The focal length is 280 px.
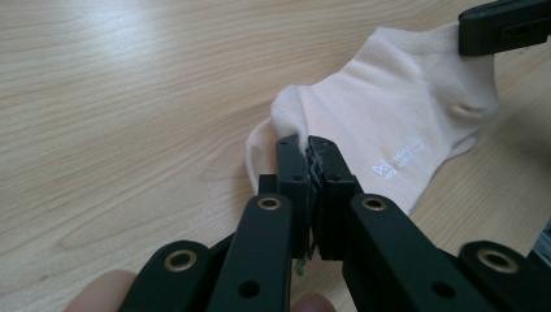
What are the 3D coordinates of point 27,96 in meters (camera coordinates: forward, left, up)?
(0.131, 0.116, 0.028)

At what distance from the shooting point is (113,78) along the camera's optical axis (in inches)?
5.90

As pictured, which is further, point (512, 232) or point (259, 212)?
point (512, 232)

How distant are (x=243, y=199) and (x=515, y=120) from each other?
0.242m

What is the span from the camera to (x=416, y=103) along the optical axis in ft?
0.564

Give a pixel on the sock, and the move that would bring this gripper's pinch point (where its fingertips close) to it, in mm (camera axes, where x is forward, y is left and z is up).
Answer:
(390, 122), offset (52, -57, 21)

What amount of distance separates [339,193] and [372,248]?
2.2 cm

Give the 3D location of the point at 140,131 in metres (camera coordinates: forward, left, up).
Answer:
(0.137, 0.066, 0.012)

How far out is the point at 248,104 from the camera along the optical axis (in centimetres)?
16.5

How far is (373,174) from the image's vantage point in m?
0.137

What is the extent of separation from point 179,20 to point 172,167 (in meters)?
0.113

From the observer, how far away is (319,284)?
0.398 ft

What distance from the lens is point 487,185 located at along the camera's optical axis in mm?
182

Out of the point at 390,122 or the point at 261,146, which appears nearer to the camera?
the point at 261,146

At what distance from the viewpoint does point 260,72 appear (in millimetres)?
183

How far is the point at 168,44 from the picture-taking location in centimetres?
17.4

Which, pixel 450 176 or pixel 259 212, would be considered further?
pixel 450 176

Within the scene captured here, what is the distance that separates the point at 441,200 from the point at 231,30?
6.87 inches
